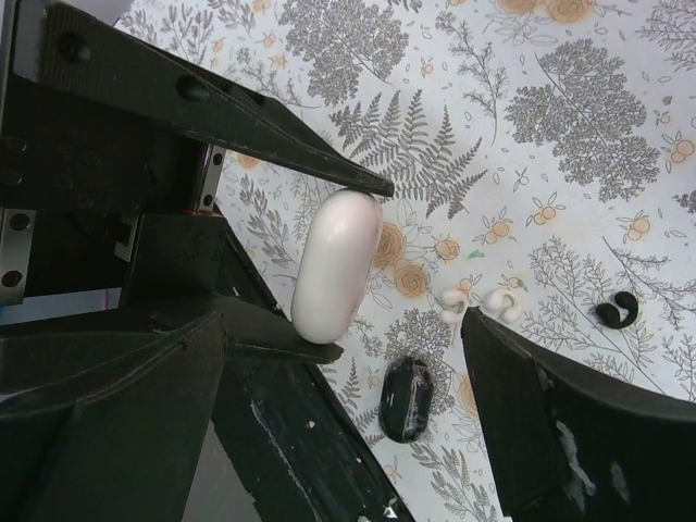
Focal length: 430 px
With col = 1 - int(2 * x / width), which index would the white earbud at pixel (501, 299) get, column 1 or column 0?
column 0
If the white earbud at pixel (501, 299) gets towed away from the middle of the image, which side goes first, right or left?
right
